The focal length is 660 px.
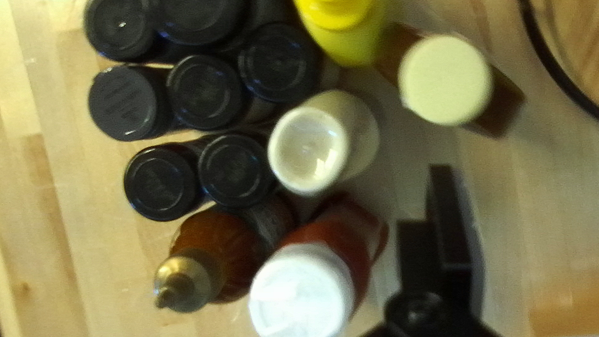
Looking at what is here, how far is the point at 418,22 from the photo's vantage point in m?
0.452

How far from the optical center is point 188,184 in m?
0.389

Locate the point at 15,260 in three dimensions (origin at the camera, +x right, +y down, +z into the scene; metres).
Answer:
(-0.218, 0.071, 0.540)

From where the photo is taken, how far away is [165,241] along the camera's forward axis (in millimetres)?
511

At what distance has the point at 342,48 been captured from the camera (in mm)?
353

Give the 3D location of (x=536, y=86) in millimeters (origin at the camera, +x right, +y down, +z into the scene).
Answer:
(164, -57, 439)

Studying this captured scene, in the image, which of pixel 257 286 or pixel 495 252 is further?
pixel 495 252

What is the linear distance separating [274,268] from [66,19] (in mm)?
283

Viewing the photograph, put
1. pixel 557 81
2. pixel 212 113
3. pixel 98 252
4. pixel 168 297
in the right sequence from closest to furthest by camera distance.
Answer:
pixel 168 297 < pixel 212 113 < pixel 557 81 < pixel 98 252

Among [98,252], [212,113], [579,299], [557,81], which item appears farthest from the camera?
[98,252]

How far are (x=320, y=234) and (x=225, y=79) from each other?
10.1cm

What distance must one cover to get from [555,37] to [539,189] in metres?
0.106

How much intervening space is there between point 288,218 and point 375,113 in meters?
0.107

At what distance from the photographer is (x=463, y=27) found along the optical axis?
445 mm

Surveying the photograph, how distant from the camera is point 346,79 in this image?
18.39 inches

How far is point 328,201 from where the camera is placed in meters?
0.429

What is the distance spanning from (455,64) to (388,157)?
21.5cm

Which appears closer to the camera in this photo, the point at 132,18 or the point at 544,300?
the point at 132,18

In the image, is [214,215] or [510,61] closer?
[214,215]

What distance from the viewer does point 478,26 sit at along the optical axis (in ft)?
1.453

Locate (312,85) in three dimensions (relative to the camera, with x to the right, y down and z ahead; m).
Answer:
(0.008, -0.046, 0.365)

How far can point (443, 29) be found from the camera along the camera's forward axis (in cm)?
44.8

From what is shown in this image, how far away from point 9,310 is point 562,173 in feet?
1.429
